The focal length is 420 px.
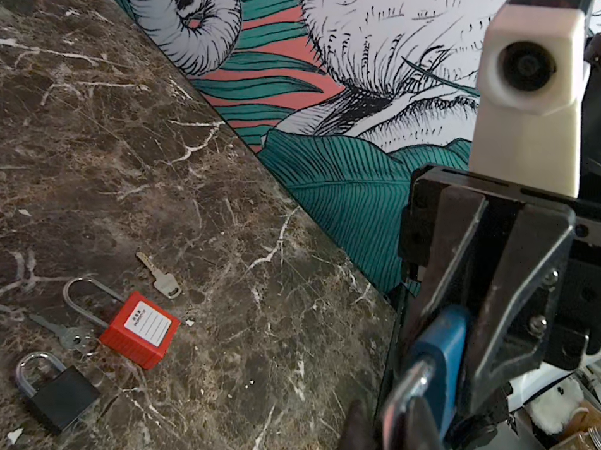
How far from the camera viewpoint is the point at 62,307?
371mm

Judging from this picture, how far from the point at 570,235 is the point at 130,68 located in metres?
0.613

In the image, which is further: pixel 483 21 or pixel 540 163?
pixel 483 21

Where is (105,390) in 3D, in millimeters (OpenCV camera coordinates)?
(-134, 109, 356)

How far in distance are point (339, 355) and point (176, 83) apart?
1.463ft

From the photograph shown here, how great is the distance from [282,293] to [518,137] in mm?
418

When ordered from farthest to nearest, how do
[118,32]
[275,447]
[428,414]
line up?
[118,32] > [275,447] > [428,414]

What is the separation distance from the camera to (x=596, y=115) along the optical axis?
198mm

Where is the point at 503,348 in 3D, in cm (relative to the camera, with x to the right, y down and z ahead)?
(8.2, 4.6, 16.3)

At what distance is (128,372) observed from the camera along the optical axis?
37.5 cm

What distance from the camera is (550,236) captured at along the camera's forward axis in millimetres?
148

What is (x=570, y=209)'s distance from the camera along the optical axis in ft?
0.519

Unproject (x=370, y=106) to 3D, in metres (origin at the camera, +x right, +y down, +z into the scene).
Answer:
(0.121, -0.192, 0.707)

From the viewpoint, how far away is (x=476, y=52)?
61.8 centimetres

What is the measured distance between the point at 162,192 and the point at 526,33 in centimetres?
45.2

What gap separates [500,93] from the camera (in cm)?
14.5

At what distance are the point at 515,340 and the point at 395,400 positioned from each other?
10.1cm

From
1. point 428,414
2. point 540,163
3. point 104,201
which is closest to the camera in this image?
point 428,414

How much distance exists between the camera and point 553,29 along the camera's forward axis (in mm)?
125

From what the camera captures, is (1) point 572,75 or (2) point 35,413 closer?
(1) point 572,75

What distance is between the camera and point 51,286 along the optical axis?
377 millimetres

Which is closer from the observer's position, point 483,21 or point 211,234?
point 211,234

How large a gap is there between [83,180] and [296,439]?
309 millimetres
